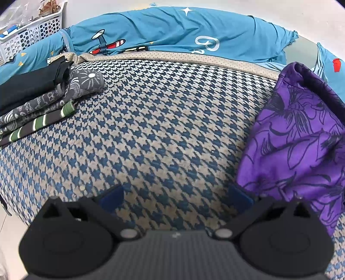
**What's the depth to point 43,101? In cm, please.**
22.7 cm

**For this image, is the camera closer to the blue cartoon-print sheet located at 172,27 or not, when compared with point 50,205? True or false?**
False

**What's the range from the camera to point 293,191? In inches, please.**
4.6 in

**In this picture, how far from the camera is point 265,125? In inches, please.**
7.2 in

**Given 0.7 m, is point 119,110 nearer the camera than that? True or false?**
True

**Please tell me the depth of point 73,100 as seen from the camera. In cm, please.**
28.9 cm

